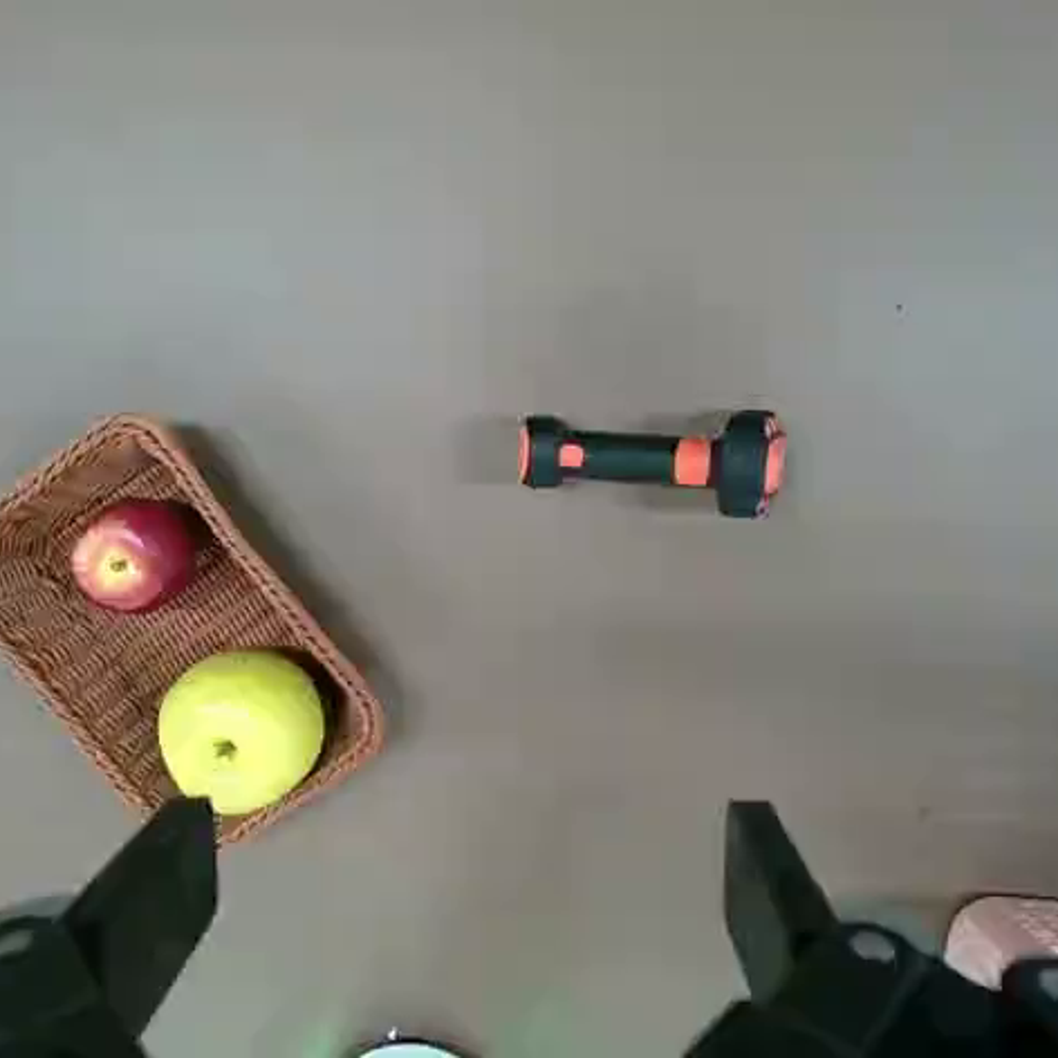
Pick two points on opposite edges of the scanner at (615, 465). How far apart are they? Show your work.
True size ~ 17.3 cm
Edges: (518, 465), (783, 465)
Apparent size = 783 - 518 = 265 px
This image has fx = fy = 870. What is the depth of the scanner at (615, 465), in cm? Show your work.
Depth = focal length * true size / apparent size = 870 * 17.3 / 265 = 56.8 cm
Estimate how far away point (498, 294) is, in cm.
62.7
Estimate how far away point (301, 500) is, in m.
0.65
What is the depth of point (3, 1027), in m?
0.09
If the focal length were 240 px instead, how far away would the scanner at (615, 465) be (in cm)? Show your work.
Depth = focal length * true size / apparent size = 240 * 17.3 / 265 = 15.7 cm
